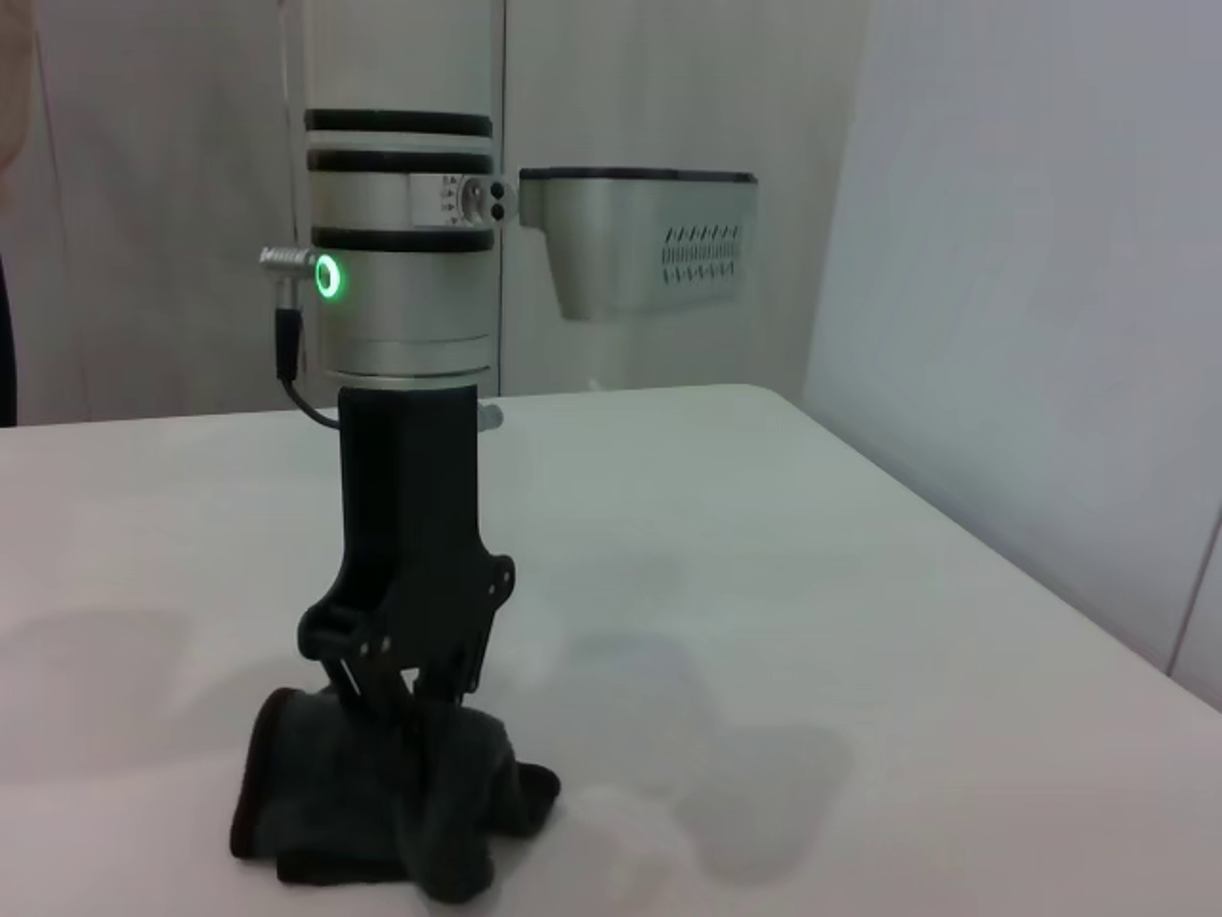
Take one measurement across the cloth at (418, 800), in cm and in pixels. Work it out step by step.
Physical span ≈ 10.6 cm
Edge pixels: (243, 779), (546, 816)
Span in the image = √((546 - 243)² + (816 - 779)²) = 305 px
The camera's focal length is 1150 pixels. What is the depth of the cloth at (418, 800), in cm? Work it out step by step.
Depth = focal length × physical span / span in the image = 1150 × 10.6 / 305 = 40.0 cm
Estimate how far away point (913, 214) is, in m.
0.770
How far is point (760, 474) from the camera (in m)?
0.726
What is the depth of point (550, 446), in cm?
73.6
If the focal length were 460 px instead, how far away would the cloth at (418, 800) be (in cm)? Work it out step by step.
Depth = focal length × physical span / span in the image = 460 × 10.6 / 305 = 16.0 cm
